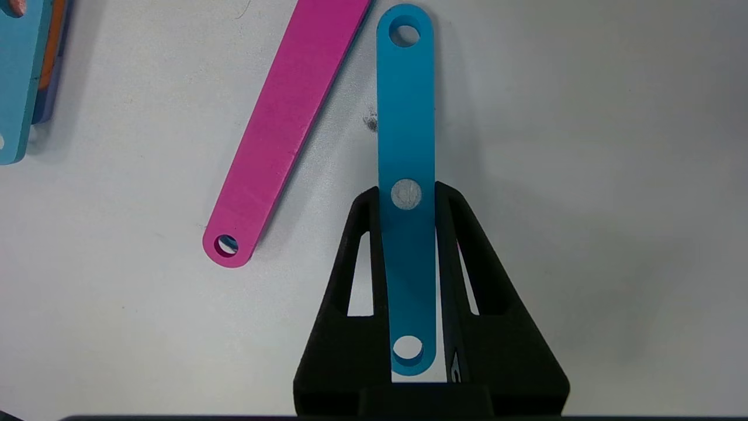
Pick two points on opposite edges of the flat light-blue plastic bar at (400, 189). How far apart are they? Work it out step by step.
Real size ≈ 1.8 cm
Edge pixels: (379, 190), (434, 189)
Apparent size = √((434 − 379)² + (190 − 189)²) = 55 px
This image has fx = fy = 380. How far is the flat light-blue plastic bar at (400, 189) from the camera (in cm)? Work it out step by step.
Distance = focal length × real size ÷ apparent size = 380 × 1.8 ÷ 55 = 12.4 cm
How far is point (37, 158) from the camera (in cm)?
15.2
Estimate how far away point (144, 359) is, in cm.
18.3
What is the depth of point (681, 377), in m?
0.164
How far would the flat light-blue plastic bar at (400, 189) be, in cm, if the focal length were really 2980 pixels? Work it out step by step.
Distance = focal length × real size ÷ apparent size = 2980 × 1.8 ÷ 55 = 97.5 cm
